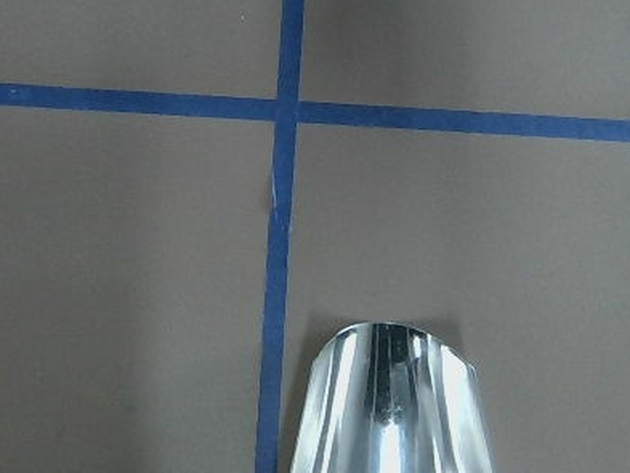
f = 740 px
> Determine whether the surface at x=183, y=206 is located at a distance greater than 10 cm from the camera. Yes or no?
Yes
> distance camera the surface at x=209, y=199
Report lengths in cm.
33.3 cm
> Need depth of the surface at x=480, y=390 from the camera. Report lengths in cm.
35.3 cm
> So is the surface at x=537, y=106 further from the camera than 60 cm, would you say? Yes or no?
No
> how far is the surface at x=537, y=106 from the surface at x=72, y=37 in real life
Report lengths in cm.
21.6 cm
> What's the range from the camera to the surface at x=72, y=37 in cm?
32.2 cm
